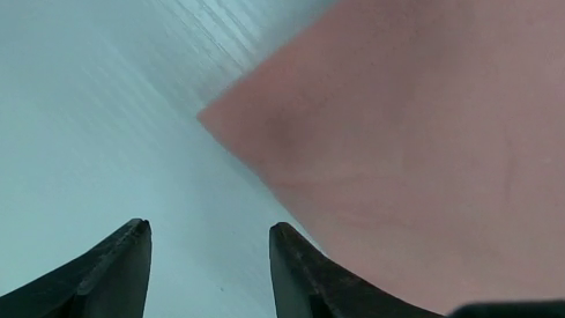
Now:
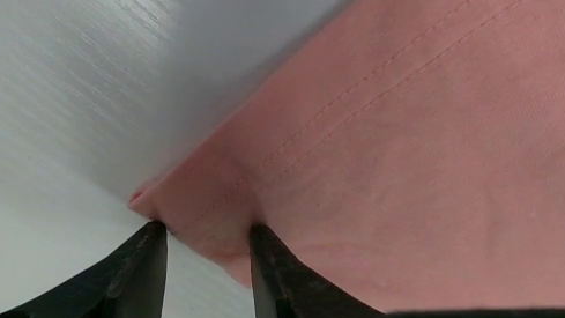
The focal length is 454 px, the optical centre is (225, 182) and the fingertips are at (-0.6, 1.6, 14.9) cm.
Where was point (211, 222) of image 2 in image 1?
[257, 142]
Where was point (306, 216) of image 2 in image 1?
[338, 146]
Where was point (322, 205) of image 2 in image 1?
[357, 133]
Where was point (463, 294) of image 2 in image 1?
[480, 235]
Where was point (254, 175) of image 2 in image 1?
[295, 105]
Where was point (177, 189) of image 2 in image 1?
[232, 110]
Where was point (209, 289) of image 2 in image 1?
[249, 212]
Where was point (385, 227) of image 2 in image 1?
[411, 160]
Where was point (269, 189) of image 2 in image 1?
[308, 117]
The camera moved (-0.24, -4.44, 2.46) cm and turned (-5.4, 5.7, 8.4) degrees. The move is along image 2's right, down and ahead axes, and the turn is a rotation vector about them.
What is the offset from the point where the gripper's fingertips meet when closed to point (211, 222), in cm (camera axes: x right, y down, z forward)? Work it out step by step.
In image 1: (257, 142)
Lens distortion: small
Without the rotation = (257, 142) rotated by (5.4, -5.7, -8.4) degrees = (203, 98)
Shift in y = 98 - 222 = -124 px
Pixels from centre = 98 - 182 = -84 px
Depth = (focal length * move down - pixels from centre * move ahead) / shift = (454 * (-4.44) - (-84) * 2.46) / (-124) = (-2015.76 - (-206.64)) / (-124) = -1809.12 / (-124) = 14.6 cm
Right of the camera = (x - centre x) * depth / focal length = (211 - 225) * 14.6 / 454 = -0.5 cm
Down from the camera = (y - centre y) * depth / focal length = (222 - 182) * 14.6 / 454 = 1.3 cm
Offset = (right, down, depth) - fingertips = (-0.5, 1.3, 14.6) - (-0.6, 1.6, 14.9) = (0.1, -0.3, -0.3) cm
Between the fingers? yes
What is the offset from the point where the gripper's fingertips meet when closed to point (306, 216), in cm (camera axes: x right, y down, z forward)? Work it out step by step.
In image 1: (338, 146)
Lens distortion: small
Without the rotation = (338, 146) rotated by (5.4, -5.7, -8.4) degrees = (283, 91)
Shift in y = 91 - 216 = -125 px
Pixels from centre = 91 - 182 = -91 px
Depth = (focal length * move down - pixels from centre * move ahead) / shift = (454 * (-4.44) - (-91) * 2.46) / (-125) = (-2015.76 - (-223.86)) / (-125) = -1791.9 / (-125) = 14.3 cm
Right of the camera = (x - centre x) * depth / focal length = (306 - 225) * 14.3 / 454 = 2.6 cm
Down from the camera = (y - centre y) * depth / focal length = (216 - 182) * 14.3 / 454 = 1.1 cm
Offset = (right, down, depth) - fingertips = (2.6, 1.1, 14.3) - (-0.6, 1.6, 14.9) = (3.2, -0.5, -0.6) cm
Between the fingers? maybe
